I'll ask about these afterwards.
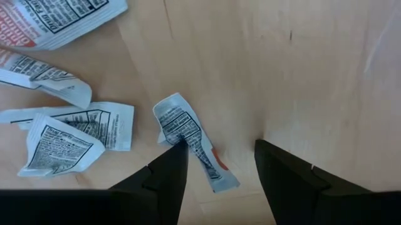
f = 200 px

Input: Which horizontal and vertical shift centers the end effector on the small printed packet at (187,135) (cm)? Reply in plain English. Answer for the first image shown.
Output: To point right at the small printed packet at (187,135), I need to shift 1.8 centimetres to the left and 0.8 centimetres up.
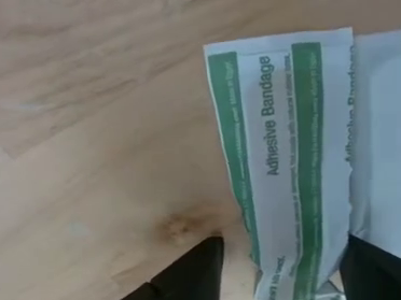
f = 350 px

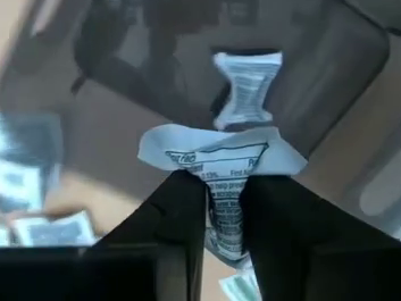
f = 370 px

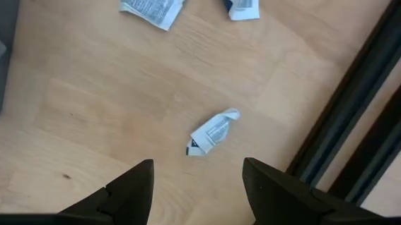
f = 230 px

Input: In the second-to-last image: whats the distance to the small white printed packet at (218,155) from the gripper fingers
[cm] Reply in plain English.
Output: Straight-line range from the fingertips to the small white printed packet at (218,155): 2.1 centimetres.
